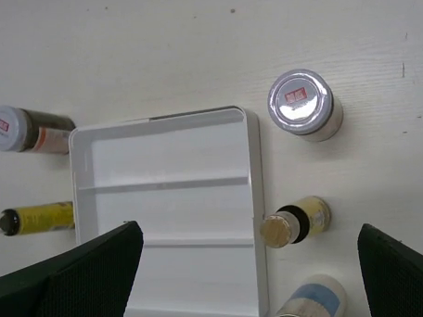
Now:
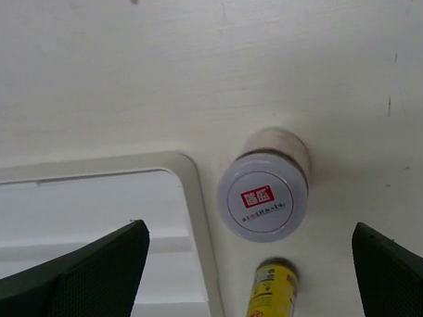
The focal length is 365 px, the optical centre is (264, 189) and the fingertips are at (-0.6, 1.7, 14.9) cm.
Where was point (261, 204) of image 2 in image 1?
[297, 102]
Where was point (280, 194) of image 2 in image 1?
[311, 93]
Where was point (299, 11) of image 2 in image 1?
[338, 10]
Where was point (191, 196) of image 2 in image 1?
[252, 140]
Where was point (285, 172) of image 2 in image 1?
[316, 82]
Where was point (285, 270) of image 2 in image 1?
[318, 199]
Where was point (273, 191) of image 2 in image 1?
[306, 91]
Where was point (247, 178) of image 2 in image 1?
[289, 83]
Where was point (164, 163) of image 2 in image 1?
[237, 105]
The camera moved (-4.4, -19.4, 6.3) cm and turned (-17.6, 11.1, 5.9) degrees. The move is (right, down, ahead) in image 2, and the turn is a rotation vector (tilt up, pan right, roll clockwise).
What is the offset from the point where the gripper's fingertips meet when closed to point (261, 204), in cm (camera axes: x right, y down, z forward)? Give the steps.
In image 1: (297, 102)
Lens distortion: small
With the camera's turn undone = (297, 102) rotated by (17.6, -11.1, -5.9) degrees = (208, -31)
Shift in y = -31 - 204 = -235 px
Pixels from centre = -31 - 189 = -220 px
Depth = (focal length * move down - pixels from centre * move ahead) / shift = (365 * (-19.4) - (-220) * 6.3) / (-235) = (-7081 - (-1386)) / (-235) = -5695 / (-235) = 24.2 cm
Right of the camera = (x - centre x) * depth / focal length = (261 - 264) * 24.2 / 365 = -0.2 cm
Down from the camera = (y - centre y) * depth / focal length = (204 - 189) * 24.2 / 365 = 1.0 cm
Offset = (right, down, depth) - fingertips = (-0.2, 1.0, 24.2) - (-0.6, 1.7, 14.9) = (0.4, -0.7, 9.3) cm
Between the fingers? no
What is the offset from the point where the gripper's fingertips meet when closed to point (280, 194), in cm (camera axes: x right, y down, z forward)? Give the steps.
In image 1: (311, 93)
Lens distortion: small
With the camera's turn undone = (311, 93) rotated by (17.6, -11.1, -5.9) degrees = (223, -43)
Shift in y = -43 - 194 = -237 px
Pixels from centre = -43 - 189 = -232 px
Depth = (focal length * move down - pixels from centre * move ahead) / shift = (365 * (-19.4) - (-232) * 6.3) / (-237) = (-7081 - (-1461.6)) / (-237) = -5619.4 / (-237) = 23.7 cm
Right of the camera = (x - centre x) * depth / focal length = (280 - 264) * 23.7 / 365 = 1.0 cm
Down from the camera = (y - centre y) * depth / focal length = (194 - 189) * 23.7 / 365 = 0.3 cm
Offset = (right, down, depth) - fingertips = (1.0, 0.3, 23.7) - (-0.6, 1.7, 14.9) = (1.6, -1.4, 8.8) cm
Between the fingers? no
